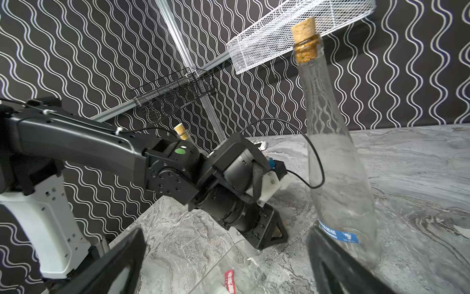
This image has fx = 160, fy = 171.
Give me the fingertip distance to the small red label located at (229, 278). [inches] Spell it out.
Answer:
twelve inches
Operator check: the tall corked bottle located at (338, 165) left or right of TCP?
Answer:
right
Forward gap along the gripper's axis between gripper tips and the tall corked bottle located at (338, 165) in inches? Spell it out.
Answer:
four inches
